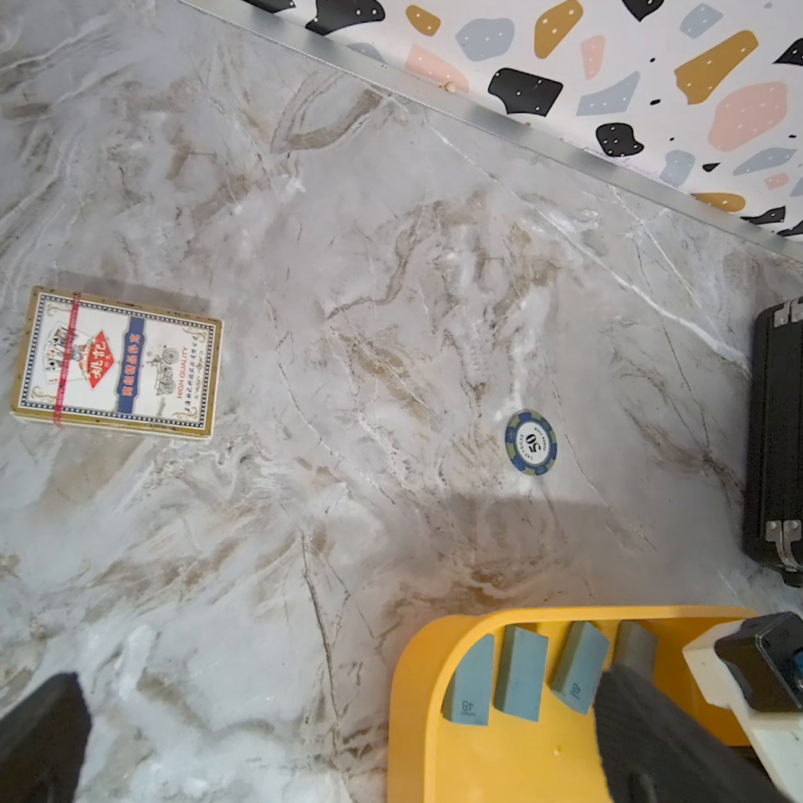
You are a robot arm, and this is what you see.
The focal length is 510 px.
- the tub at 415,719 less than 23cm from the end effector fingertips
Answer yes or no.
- Yes.
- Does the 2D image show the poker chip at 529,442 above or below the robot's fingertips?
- Above.
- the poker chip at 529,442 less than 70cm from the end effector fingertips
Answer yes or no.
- Yes.
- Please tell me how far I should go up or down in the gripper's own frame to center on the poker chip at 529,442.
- Down by 8.4cm.
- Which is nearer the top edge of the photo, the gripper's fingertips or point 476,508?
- Point 476,508.
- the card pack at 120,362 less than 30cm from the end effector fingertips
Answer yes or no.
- Yes.
